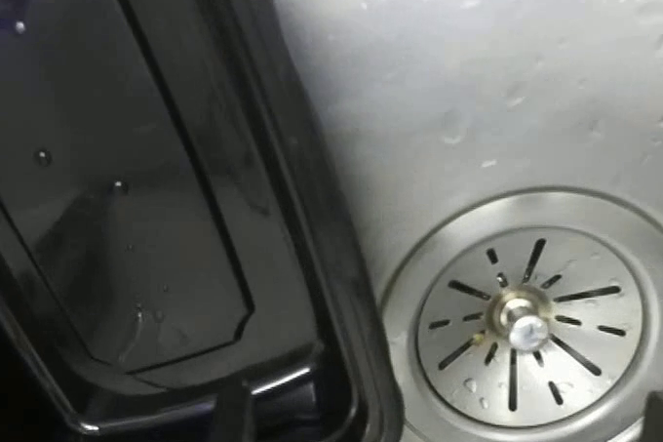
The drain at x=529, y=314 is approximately 7.9 centimeters in width.
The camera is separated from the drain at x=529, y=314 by 25.2 centimeters.
